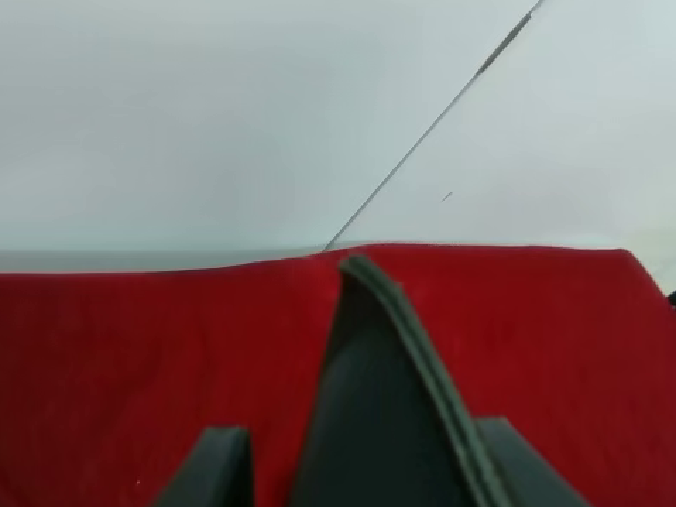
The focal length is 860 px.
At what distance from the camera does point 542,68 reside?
493mm

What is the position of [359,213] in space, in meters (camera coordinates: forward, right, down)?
(0.553, 0.014, -0.025)

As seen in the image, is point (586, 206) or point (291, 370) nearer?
point (291, 370)

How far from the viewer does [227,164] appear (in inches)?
17.91

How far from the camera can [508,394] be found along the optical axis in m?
0.589

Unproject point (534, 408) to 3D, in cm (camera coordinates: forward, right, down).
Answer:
(59.5, 13.6, 10.8)

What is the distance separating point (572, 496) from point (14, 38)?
30.5 cm

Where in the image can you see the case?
(381, 480)

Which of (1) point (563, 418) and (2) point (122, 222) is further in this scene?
(1) point (563, 418)

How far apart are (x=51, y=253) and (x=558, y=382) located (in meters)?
0.370

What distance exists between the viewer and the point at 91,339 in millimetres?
433

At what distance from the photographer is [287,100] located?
42.9 centimetres

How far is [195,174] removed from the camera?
45.1 cm

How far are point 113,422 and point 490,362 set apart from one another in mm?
284

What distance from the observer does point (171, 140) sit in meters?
0.421

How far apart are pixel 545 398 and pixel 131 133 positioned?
0.355 meters

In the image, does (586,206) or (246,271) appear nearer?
(246,271)

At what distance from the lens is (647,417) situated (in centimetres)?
67.0
